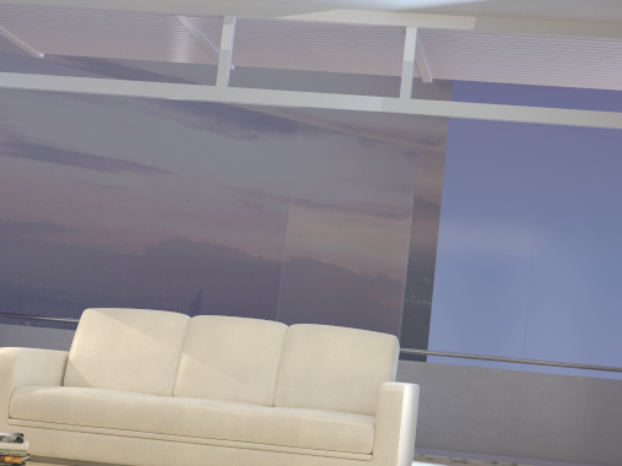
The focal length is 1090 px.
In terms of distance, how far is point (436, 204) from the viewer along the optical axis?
870 centimetres

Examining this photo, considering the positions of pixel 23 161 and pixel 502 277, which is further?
pixel 23 161

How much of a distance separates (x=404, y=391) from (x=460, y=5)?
13.8 feet

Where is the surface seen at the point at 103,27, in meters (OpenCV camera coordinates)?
(-1.85, -1.85, 10.12)

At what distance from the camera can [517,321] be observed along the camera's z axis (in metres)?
8.43

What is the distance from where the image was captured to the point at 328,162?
8925mm

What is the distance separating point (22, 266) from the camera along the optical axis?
43.5 feet

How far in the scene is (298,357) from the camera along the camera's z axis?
20.1 ft

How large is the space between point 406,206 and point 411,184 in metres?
0.18

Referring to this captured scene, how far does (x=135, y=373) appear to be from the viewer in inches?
246

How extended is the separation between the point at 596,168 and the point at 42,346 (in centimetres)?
532

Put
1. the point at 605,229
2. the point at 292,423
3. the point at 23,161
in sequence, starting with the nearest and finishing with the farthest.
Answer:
the point at 292,423 < the point at 605,229 < the point at 23,161

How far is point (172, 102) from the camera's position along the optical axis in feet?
46.8

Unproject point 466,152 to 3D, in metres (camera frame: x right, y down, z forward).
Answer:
(1.25, -0.65, 8.71)

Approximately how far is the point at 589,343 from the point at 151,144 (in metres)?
7.42

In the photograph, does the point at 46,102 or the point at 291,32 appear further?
the point at 46,102

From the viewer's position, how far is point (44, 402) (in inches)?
226

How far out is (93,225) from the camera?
13.7 meters

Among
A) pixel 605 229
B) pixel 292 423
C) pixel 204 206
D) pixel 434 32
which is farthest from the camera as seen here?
pixel 204 206

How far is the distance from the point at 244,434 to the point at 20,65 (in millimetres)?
8999

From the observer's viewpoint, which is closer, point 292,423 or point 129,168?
point 292,423

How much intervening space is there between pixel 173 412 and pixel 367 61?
17.6 ft

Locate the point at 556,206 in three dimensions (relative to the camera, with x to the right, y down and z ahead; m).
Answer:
(1.94, -0.21, 8.50)
